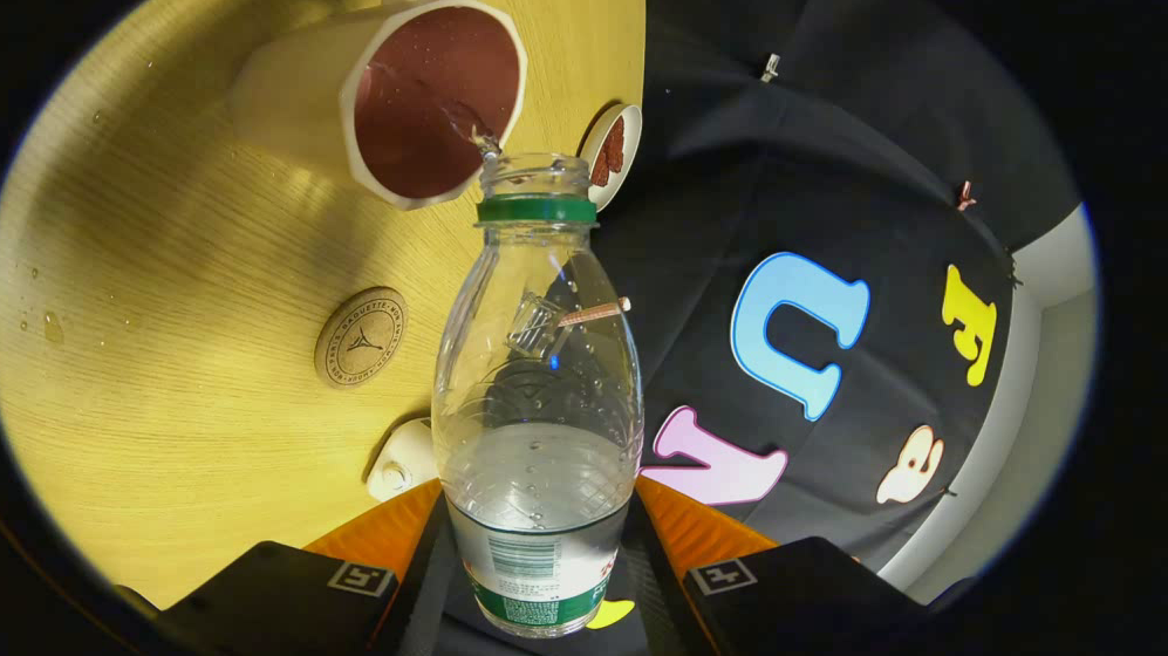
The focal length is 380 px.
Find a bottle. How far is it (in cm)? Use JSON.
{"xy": [535, 376], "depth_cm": 9.2}
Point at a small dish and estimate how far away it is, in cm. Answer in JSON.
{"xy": [623, 109], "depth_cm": 45.6}
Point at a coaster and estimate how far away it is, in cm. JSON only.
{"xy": [359, 341], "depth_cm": 26.7}
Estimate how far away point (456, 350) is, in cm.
9.7
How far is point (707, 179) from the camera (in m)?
0.692
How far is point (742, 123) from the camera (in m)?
0.681
